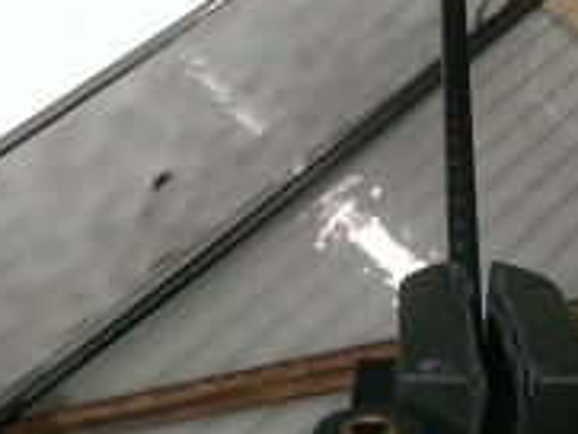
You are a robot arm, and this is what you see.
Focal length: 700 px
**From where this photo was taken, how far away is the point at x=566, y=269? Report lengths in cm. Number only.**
19.7

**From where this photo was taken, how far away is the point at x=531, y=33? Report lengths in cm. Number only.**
24.1

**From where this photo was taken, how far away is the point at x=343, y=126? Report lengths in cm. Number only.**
23.3

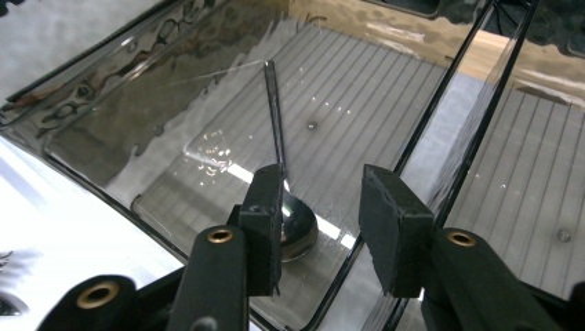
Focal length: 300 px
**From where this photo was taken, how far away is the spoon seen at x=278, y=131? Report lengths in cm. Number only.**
23.5

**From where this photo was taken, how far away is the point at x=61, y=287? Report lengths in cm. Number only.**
18.6

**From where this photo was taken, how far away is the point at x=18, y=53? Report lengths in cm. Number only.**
26.4

